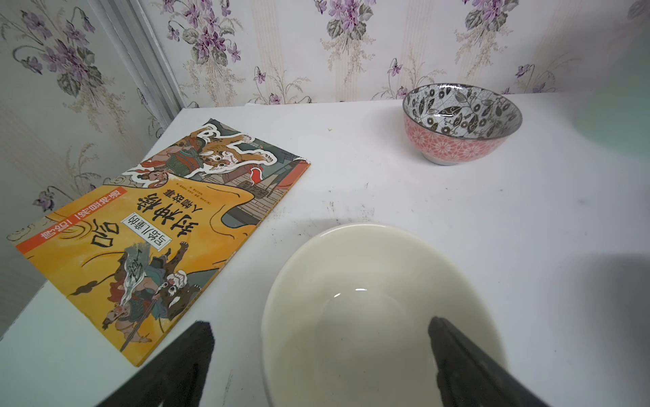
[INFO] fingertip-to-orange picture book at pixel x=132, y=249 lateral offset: Left by 16.9 centimetres
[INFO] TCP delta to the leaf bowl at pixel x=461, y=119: Right by 18.1 centimetres, then up by 4.3 centimetres, then forward by 24.2 centimetres
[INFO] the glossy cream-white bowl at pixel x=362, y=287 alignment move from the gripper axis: Right by 3.3 centimetres, then down by 5.3 centimetres
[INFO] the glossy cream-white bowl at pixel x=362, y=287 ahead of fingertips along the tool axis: 7.2 centimetres
